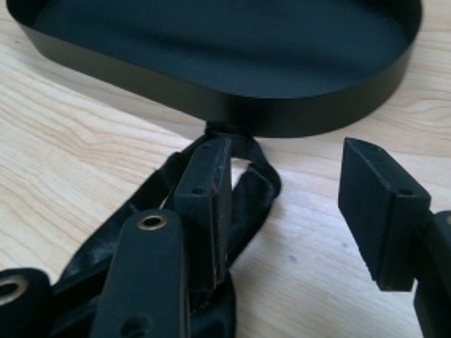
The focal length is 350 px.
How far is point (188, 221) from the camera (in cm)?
7.4
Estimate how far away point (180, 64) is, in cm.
22.4
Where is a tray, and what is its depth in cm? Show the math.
Position in the image: (262, 46)
Edge pixels: (38, 49), (408, 49)
Size in pixels = 408 - 38 = 370 px
Physical size ~ 24.4 cm
Distance = focal length * physical size / size in pixels = 350 * 24.4 / 370 = 23.1 cm
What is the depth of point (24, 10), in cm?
26.4
